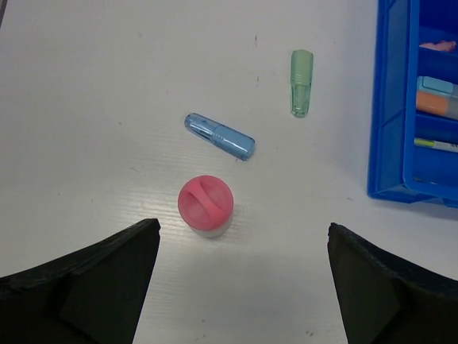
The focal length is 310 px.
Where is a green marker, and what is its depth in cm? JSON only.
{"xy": [302, 59], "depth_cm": 38.3}
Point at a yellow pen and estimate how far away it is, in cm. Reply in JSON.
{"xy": [436, 144], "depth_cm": 38.4}
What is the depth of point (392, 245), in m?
0.371
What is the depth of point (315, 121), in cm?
38.5
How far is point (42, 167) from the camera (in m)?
0.336
